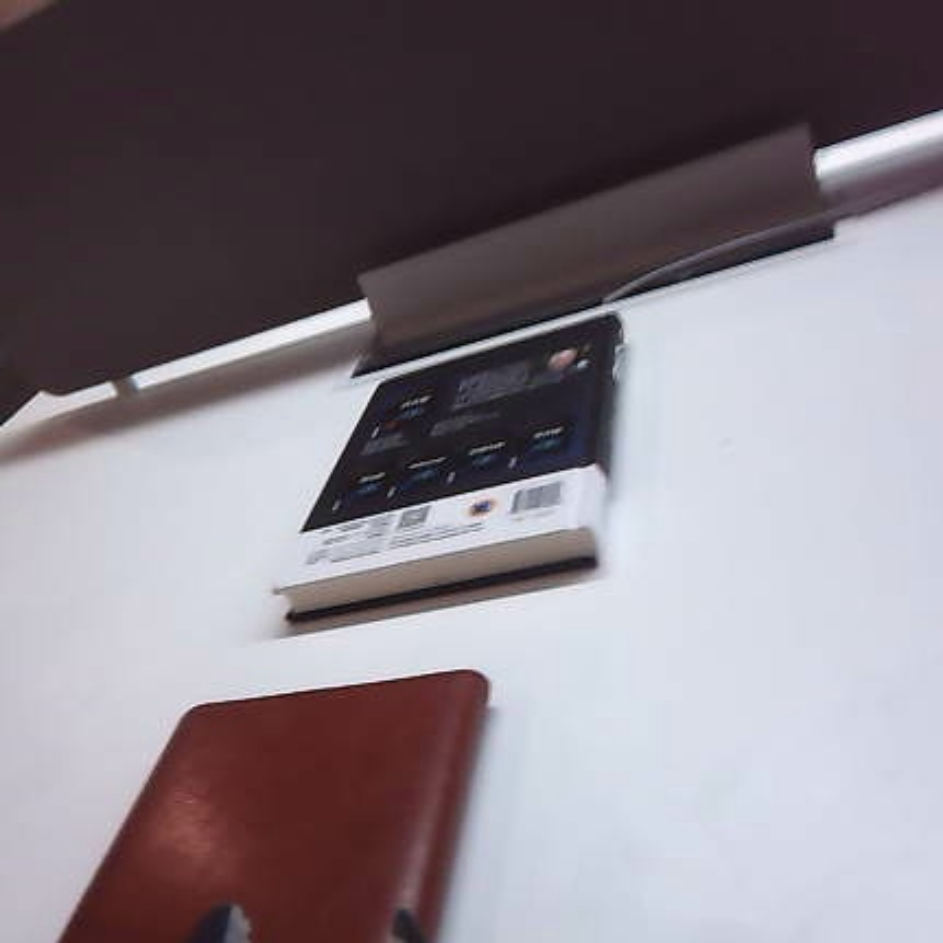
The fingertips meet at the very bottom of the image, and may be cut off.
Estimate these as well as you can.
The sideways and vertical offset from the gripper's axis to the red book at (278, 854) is 1.5 inches left and 8.3 inches down.
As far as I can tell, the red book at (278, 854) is 14.3 inches from the camera.
